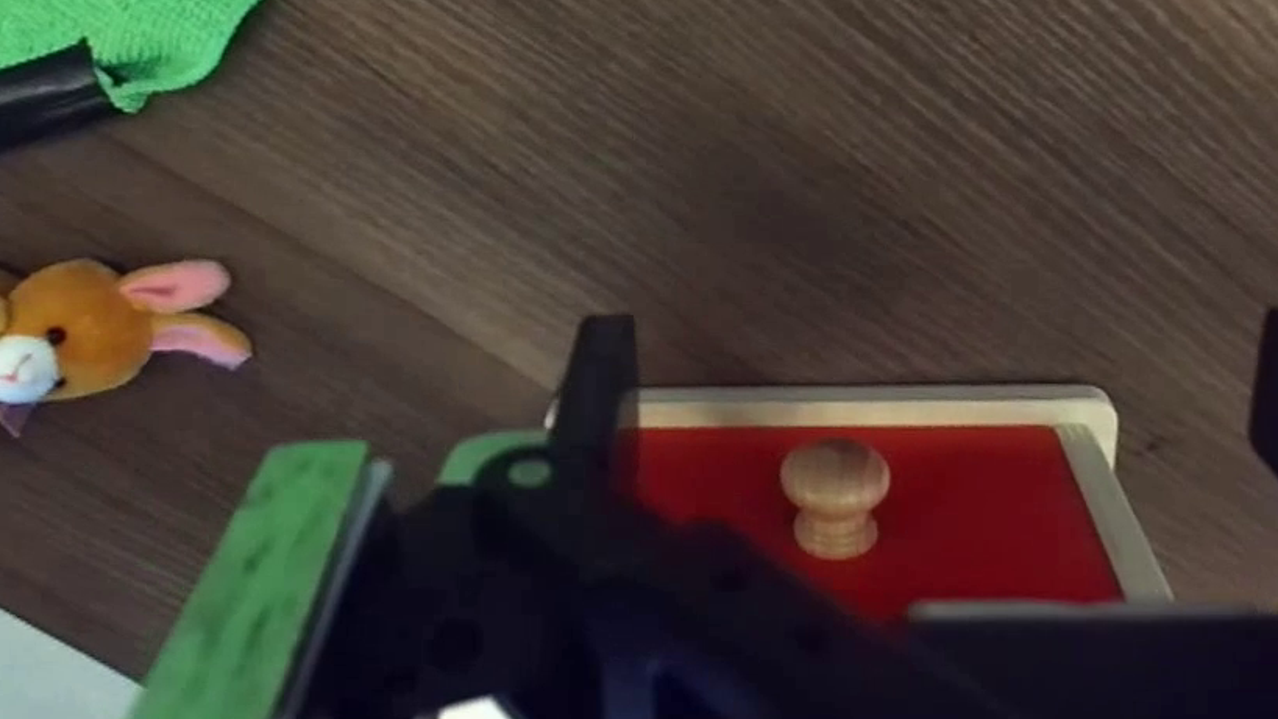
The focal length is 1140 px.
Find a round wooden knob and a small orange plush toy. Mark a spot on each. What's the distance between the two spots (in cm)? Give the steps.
Round wooden knob: at (830, 471), depth ≈ 24.5 cm
Small orange plush toy: at (5, 342), depth ≈ 27.6 cm
Difference across the image ≈ 19.8 cm
Depth difference = 27.6 - 24.5 = 3.1 cm
Distance = sqrt(difference across the image^2 + depth difference^2) = sqrt(19.8^2 + 3.1^2) = 20.0 cm
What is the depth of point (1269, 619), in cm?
9.6
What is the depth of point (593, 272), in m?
0.30
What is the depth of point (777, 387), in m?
0.31
